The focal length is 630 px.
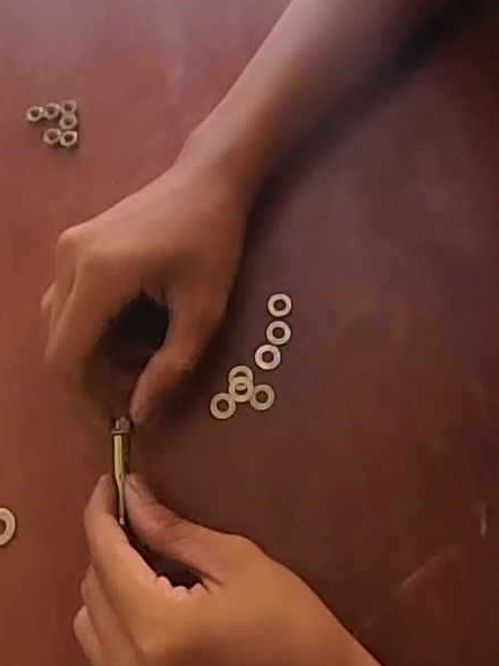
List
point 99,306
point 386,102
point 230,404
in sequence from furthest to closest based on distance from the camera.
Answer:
point 386,102 → point 230,404 → point 99,306

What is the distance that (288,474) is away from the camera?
1.048 ft

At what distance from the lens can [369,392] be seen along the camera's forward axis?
0.328 m

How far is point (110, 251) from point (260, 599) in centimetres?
16.0

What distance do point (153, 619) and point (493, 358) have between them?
0.684 feet

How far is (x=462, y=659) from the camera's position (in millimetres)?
286

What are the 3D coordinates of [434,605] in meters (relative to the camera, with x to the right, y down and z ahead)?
(0.086, 0.126, 0.295)

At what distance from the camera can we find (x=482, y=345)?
33.2 cm

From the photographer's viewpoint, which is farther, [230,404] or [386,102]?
[386,102]

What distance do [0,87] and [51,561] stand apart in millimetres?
285

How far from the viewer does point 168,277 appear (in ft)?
0.972

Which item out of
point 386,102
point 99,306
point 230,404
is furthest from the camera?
point 386,102

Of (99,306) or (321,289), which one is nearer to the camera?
(99,306)

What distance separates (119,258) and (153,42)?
0.190 m

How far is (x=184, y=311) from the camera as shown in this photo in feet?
0.980

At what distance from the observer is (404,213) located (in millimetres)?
354

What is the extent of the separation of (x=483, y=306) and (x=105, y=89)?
0.860ft

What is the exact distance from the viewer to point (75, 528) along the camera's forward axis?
12.39 inches

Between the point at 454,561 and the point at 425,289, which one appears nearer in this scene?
the point at 454,561

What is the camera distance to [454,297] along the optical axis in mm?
341

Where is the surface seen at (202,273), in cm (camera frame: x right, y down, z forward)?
(-2.2, -2.8, 30.3)

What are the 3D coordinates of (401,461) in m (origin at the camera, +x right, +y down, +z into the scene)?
(0.077, 0.064, 0.318)

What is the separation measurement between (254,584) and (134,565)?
5.0cm
